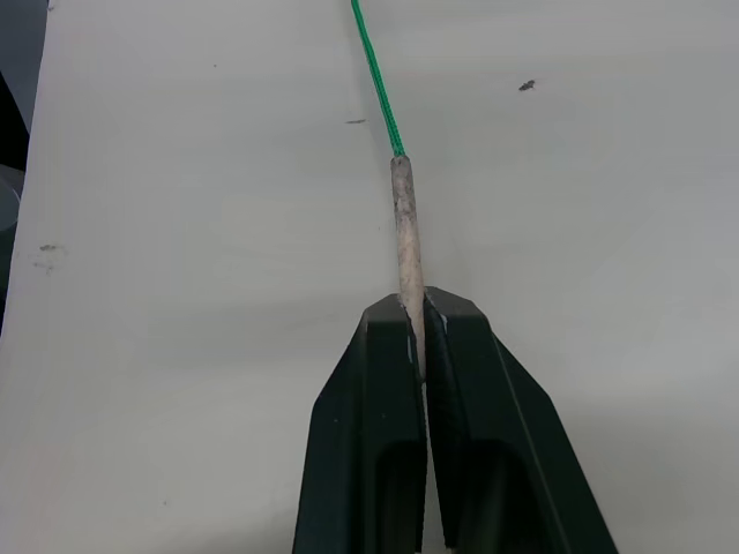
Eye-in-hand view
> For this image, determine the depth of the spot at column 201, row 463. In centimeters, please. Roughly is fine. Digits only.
9
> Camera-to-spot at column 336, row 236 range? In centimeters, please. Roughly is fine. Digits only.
11
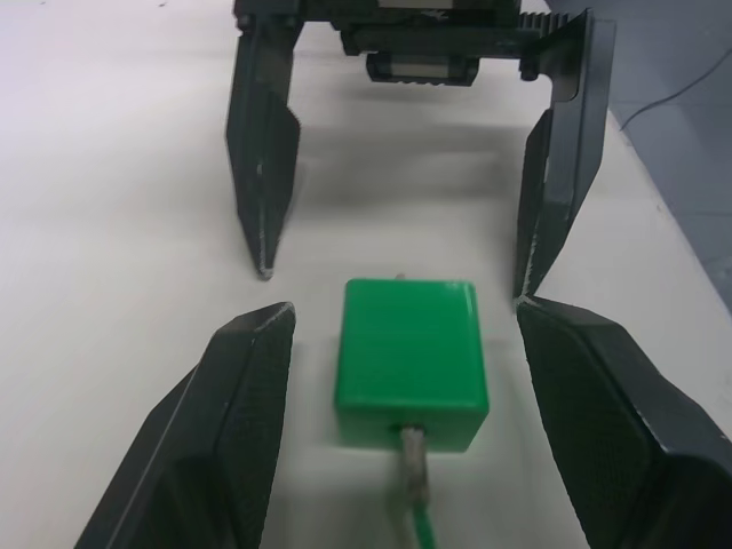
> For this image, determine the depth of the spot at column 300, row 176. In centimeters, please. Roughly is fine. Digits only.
15
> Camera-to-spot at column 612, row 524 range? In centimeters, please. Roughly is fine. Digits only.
6
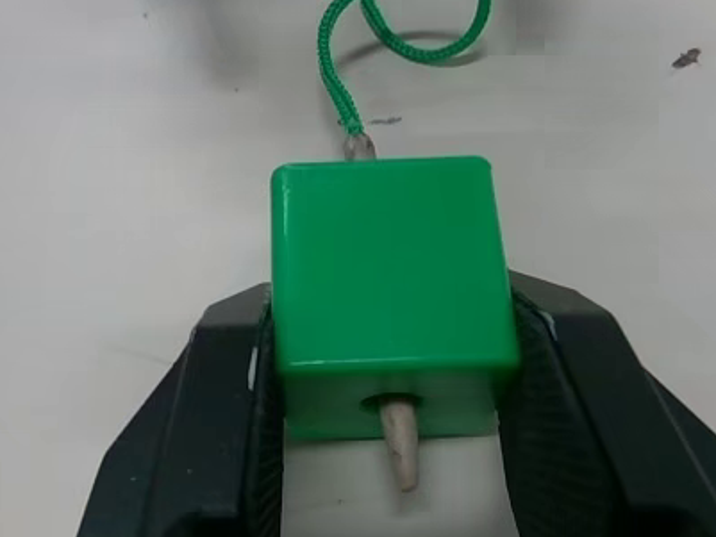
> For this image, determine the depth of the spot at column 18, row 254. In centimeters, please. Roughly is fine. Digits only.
11
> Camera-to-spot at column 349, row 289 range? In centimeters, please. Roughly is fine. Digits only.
8
